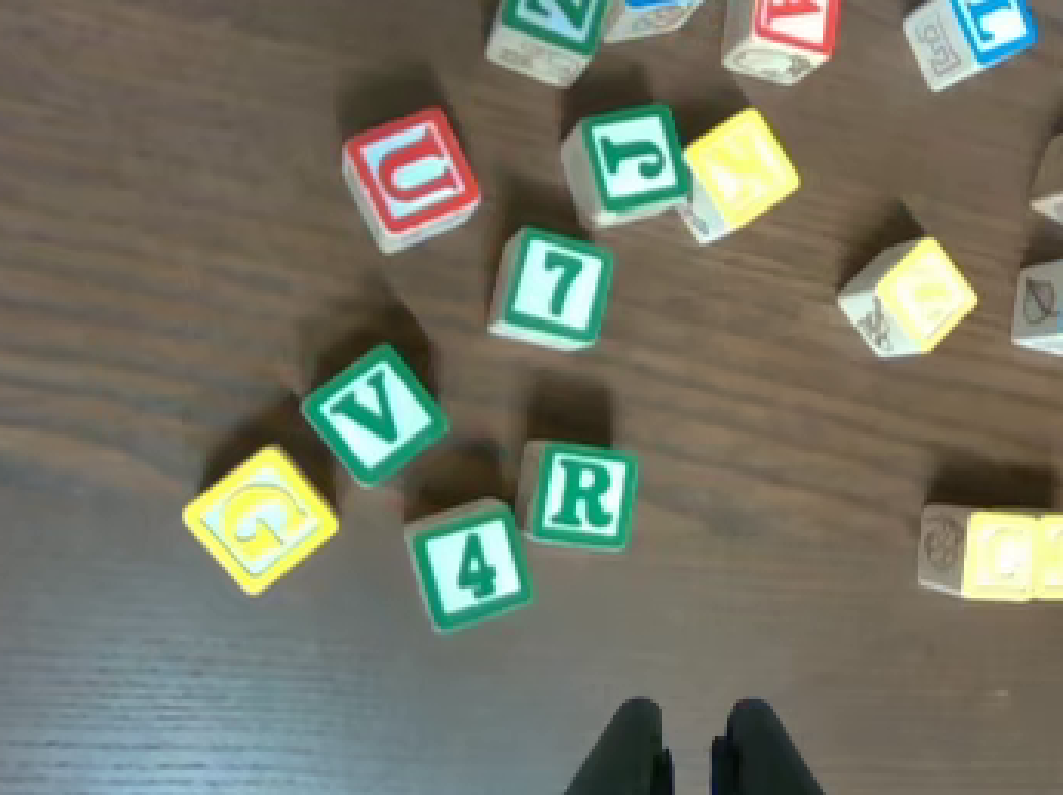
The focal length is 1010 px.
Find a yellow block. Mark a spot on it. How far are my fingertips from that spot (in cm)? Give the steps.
Where the fingertips would meet: at (671, 756), depth: about 9.5 cm
Yellow block: at (741, 164), depth: about 32.1 cm
Ahead = object depth - fingertip depth = 32.1 - 9.5 = 22.6 cm
Right of the fingertips: about 2.0 cm
Down from the fingertips: about -11.0 cm
Distance = sqrt(ahead^2 + right^2 + down^2) = sqrt(22.6^2 + 2.0^2 + (-11.0)^2) = 25.2 cm
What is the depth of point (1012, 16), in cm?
35.7
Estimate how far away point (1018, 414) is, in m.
0.391
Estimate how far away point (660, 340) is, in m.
0.343
